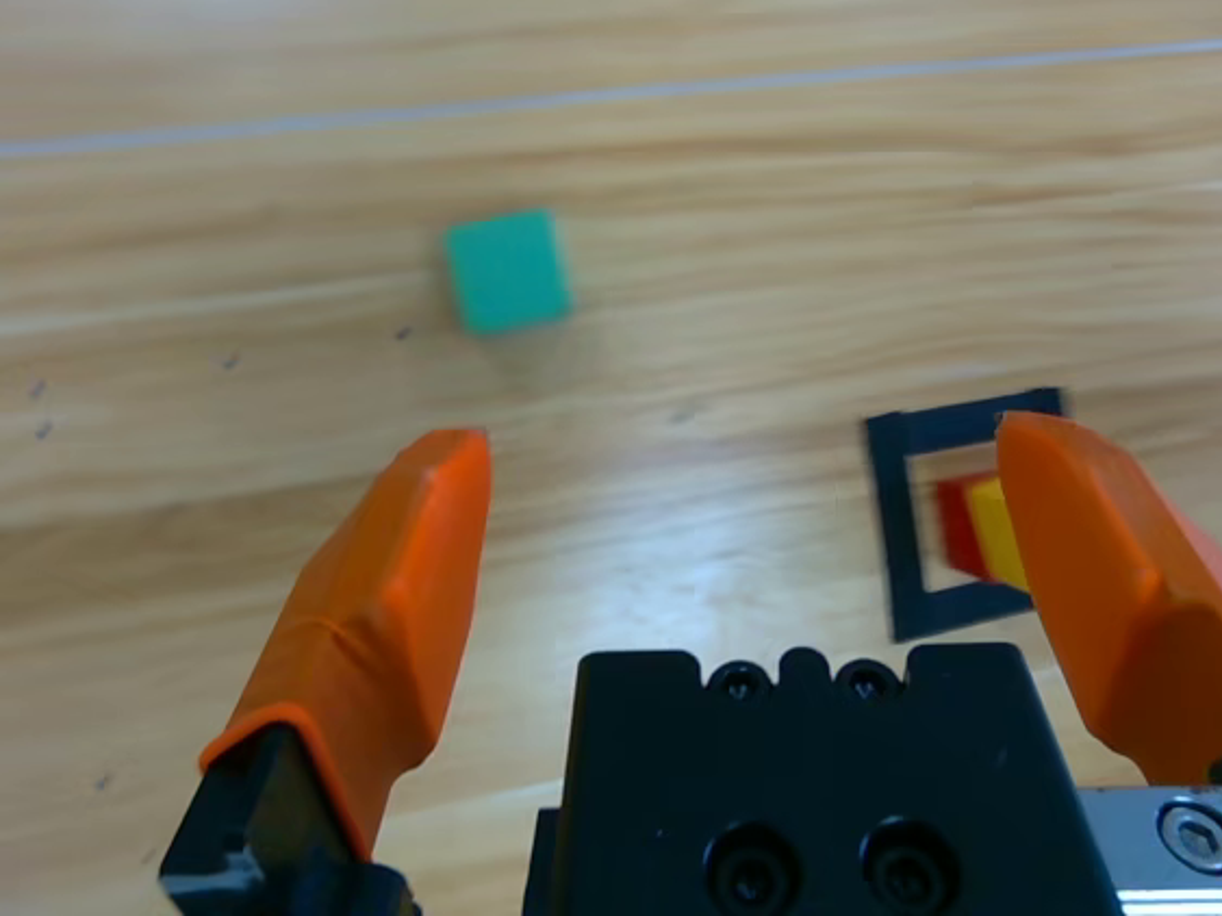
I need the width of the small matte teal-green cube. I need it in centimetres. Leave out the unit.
4.3
